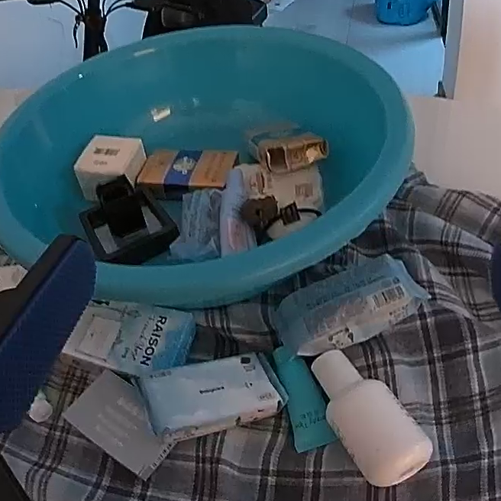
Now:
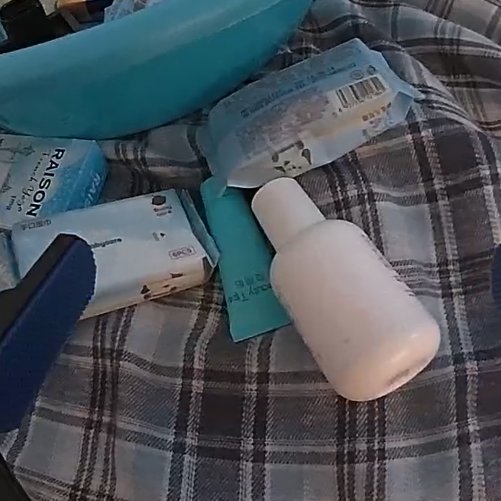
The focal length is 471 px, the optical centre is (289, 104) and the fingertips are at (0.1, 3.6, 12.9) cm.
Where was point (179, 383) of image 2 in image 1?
[258, 479]
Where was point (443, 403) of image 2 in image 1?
[433, 490]
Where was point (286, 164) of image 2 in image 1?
[337, 342]
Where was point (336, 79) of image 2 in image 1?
[372, 287]
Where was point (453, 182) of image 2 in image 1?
[446, 352]
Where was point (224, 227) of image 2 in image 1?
[292, 380]
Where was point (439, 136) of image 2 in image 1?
[439, 322]
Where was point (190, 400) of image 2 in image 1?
[266, 489]
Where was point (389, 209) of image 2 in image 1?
[402, 369]
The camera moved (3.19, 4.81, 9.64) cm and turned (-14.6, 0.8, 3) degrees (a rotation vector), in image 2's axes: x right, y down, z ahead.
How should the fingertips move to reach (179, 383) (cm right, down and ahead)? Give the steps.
Match in image 1: (258, 479)
Lens distortion: too large to triangulate
Depth by eye ≈ 15.4 cm
Right of the camera ≈ -4.2 cm
Down from the camera ≈ 10.8 cm
Offset = (right, down, depth) - fingertips = (-4.2, 10.8, 15.4) - (0.1, 3.6, 12.9) = (-4.3, 7.2, 2.5) cm
Between the fingers? no
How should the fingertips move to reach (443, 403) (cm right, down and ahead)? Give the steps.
Match in image 1: (433, 490)
Lens distortion: too large to triangulate
Depth by eye ≈ 13.4 cm
Right of the camera ≈ 5.4 cm
Down from the camera ≈ 10.5 cm
Offset = (right, down, depth) - fingertips = (5.4, 10.5, 13.4) - (0.1, 3.6, 12.9) = (5.3, 6.9, 0.5) cm
Between the fingers? no
